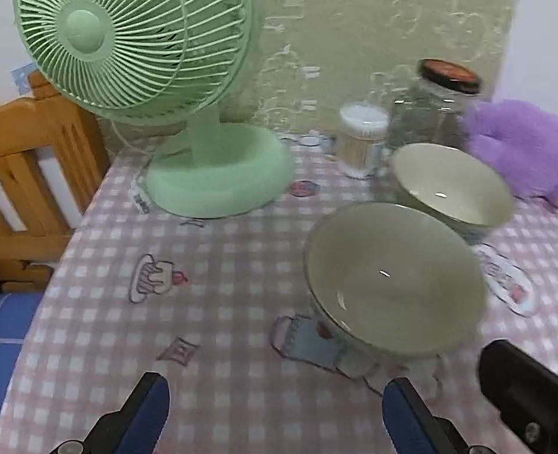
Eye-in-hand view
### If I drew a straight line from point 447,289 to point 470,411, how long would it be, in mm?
95 millimeters

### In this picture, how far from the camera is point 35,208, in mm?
549 millimeters

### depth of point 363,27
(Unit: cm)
38.1 centimeters

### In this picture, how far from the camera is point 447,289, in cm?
24.0 centimeters

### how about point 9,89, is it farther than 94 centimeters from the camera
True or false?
false

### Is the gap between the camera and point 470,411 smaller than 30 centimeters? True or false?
true

